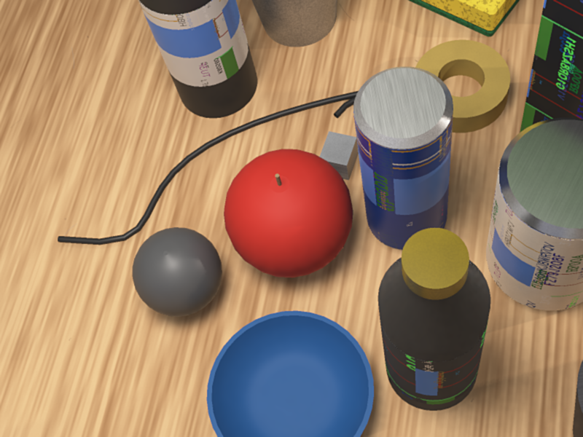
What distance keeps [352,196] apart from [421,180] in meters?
0.112

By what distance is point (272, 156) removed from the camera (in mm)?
528

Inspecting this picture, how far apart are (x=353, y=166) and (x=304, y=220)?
0.105 m

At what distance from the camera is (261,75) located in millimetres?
644

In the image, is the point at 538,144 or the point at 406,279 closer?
the point at 406,279

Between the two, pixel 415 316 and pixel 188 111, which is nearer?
pixel 415 316

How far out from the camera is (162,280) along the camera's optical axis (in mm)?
519

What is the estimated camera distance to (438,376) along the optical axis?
1.478 ft

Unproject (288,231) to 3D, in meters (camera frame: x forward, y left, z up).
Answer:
(0.506, 0.002, -0.008)

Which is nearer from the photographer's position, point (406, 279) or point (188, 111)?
point (406, 279)

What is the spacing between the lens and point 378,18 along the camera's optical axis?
0.654 m

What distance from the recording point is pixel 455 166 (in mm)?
587

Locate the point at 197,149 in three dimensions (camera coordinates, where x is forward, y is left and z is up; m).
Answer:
(0.616, 0.068, 0.049)

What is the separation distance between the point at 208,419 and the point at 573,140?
0.270 metres

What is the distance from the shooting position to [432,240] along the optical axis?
0.388 metres

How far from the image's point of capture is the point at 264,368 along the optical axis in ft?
1.755

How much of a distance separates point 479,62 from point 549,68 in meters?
0.105
